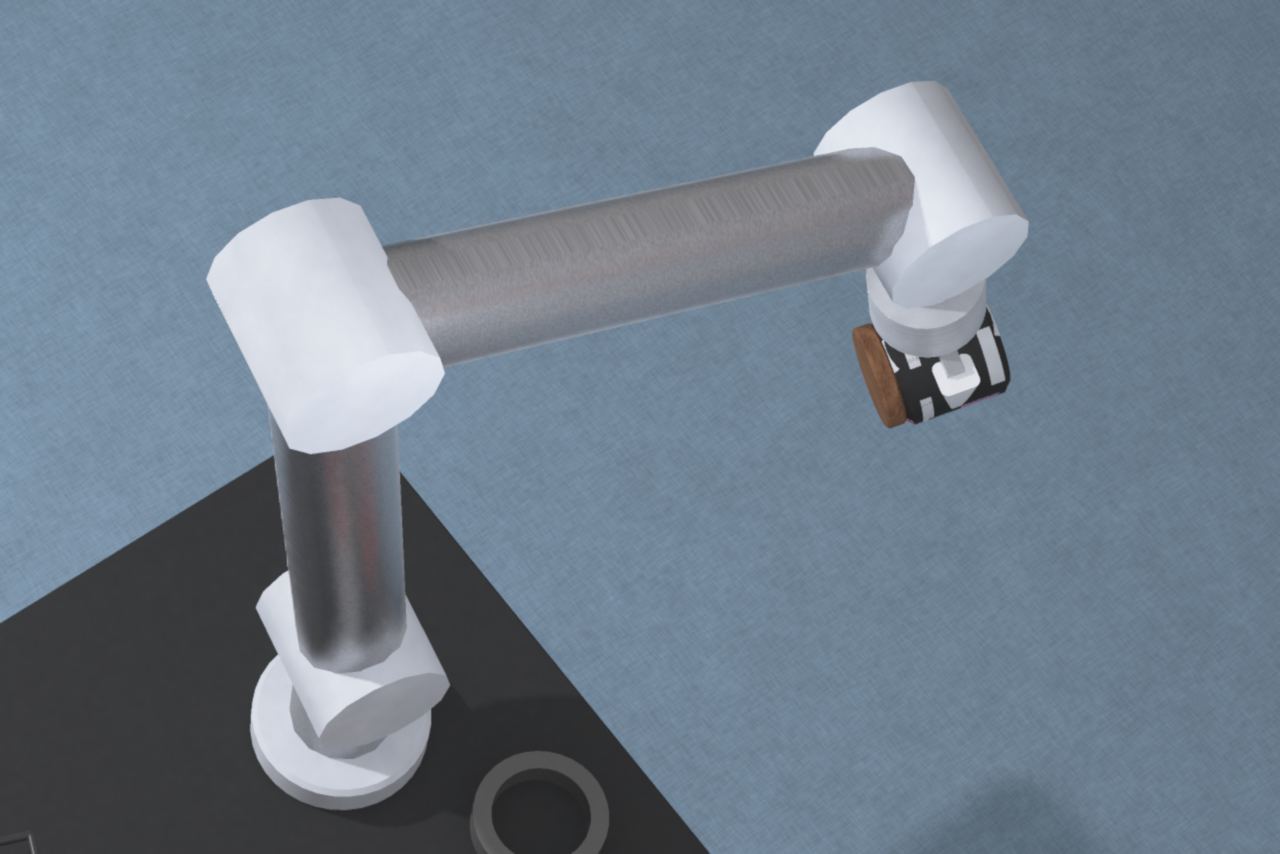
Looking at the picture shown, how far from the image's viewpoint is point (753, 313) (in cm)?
358.9

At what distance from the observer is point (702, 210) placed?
7.039 ft

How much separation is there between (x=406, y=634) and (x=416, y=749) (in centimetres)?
16.4

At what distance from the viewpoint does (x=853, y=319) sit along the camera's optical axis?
3602 millimetres

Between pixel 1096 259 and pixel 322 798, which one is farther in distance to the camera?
pixel 1096 259

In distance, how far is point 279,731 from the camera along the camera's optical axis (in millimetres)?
2580

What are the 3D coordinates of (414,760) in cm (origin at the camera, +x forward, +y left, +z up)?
(258.7, 17.0, -25.2)

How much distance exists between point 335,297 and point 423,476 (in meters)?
1.471

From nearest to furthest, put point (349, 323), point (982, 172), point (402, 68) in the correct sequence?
1. point (349, 323)
2. point (982, 172)
3. point (402, 68)

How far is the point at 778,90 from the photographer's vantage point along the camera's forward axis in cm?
372.6

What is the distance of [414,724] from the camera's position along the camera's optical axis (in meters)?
2.598

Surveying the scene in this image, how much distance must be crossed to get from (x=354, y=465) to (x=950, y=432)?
151.9 centimetres

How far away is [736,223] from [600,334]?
140.2 cm

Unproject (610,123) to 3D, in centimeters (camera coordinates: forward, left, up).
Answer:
(367.5, 3.2, 32.6)

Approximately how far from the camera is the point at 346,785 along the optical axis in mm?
2567

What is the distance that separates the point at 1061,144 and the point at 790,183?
5.265ft

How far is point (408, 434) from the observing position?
3.465 meters

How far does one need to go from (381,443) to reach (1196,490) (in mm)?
1621

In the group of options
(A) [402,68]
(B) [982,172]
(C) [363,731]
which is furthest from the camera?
(A) [402,68]

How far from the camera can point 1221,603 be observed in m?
3.505

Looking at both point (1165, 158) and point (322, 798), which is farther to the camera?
point (1165, 158)

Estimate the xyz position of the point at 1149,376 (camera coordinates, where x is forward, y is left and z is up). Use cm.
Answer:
(362.1, -53.8, 5.3)

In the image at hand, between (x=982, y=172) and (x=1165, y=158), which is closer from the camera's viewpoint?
(x=982, y=172)
